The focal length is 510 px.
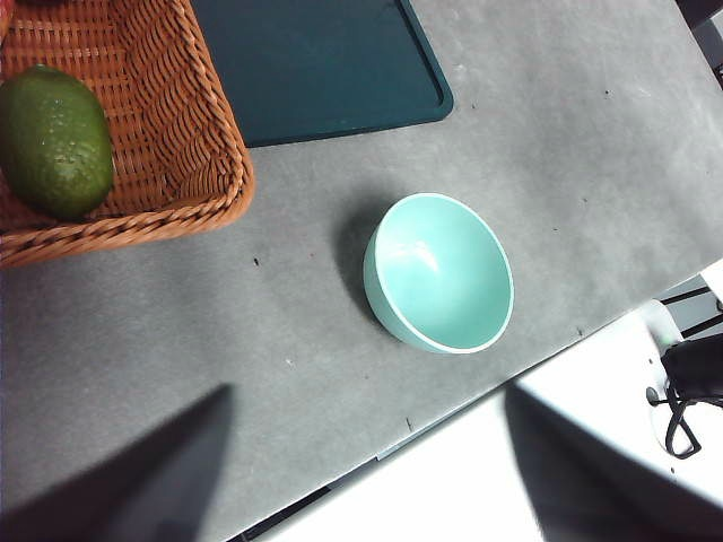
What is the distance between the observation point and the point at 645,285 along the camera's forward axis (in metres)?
0.577

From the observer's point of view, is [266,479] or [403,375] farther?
[403,375]

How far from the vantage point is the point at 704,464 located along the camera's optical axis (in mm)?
523

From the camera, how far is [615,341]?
1.699 feet

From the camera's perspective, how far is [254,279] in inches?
13.69

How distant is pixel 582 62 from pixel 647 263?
277mm

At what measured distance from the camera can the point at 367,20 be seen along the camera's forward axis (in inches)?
19.21

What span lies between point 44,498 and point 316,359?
0.546 ft

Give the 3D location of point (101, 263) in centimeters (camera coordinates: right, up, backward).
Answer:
(-15.8, 0.5, -30.3)

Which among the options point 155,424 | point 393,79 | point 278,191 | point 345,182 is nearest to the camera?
point 155,424

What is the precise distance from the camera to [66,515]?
71 mm

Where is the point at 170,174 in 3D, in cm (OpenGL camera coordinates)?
(-12.8, 6.2, -32.9)

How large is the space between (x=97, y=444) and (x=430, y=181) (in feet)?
1.072

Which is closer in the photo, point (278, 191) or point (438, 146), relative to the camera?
point (278, 191)

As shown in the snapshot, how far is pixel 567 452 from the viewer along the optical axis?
8.6 centimetres

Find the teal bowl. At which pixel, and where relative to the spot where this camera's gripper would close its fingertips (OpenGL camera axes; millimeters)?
(442,273), offset (59, 28, -300)

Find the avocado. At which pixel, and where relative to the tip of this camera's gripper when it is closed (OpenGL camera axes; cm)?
[53,140], offset (-15.6, 9.4, -13.0)

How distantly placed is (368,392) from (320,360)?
0.043 metres

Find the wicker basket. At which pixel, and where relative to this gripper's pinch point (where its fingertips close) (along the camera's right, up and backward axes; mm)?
(168,136), offset (-129, 116, -204)

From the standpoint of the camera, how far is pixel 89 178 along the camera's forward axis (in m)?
0.263
